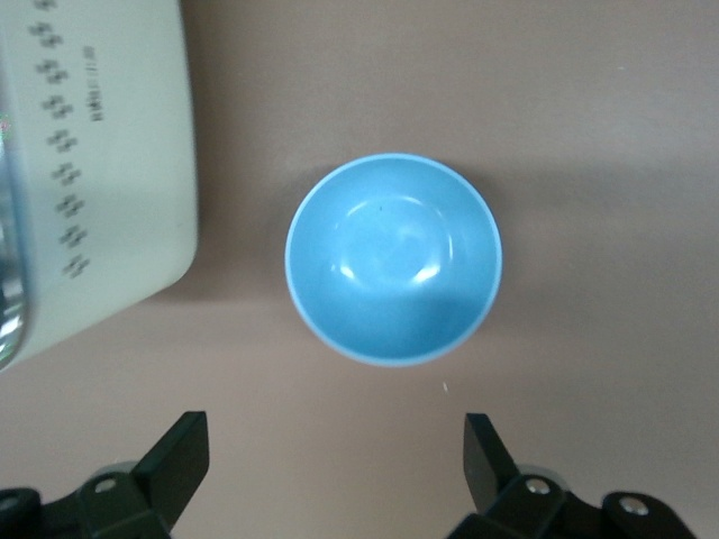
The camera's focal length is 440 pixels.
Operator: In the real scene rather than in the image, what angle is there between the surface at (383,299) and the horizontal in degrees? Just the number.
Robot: 22
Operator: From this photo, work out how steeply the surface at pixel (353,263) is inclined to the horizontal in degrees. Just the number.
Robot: 11
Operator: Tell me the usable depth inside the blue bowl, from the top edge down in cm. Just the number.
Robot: 4.5
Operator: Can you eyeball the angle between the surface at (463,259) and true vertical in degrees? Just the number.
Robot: 39
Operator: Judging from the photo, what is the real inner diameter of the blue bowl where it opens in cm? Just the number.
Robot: 12.4
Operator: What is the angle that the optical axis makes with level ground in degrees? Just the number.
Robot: 77
